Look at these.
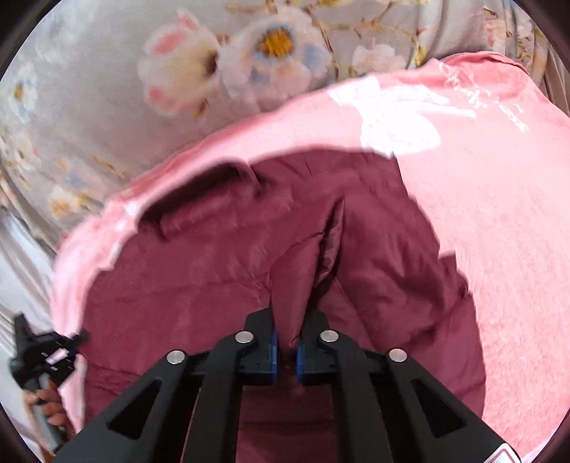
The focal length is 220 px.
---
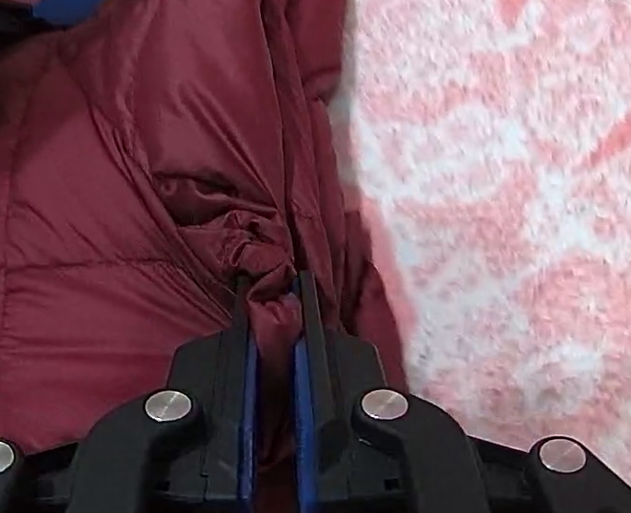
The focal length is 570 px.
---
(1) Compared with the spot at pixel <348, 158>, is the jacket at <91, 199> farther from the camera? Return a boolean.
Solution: false
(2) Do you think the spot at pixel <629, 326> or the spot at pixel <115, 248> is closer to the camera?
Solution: The spot at pixel <629, 326>.
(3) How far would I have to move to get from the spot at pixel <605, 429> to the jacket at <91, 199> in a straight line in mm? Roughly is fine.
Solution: I'd say 141 mm.
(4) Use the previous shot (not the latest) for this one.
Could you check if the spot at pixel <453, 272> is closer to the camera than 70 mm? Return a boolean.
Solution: false
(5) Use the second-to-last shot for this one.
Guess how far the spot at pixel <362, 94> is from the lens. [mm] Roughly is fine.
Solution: I'd say 322 mm.
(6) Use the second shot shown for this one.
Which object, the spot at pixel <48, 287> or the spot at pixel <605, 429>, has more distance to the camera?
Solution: The farther one is the spot at pixel <48, 287>.
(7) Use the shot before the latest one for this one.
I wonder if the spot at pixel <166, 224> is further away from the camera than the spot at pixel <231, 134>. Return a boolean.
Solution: false
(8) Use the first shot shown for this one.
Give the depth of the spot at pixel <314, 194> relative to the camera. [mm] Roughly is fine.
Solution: It's 186 mm away.
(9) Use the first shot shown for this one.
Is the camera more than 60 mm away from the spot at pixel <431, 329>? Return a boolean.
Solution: true
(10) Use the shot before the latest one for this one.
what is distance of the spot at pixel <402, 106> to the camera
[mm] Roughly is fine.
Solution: 263 mm.
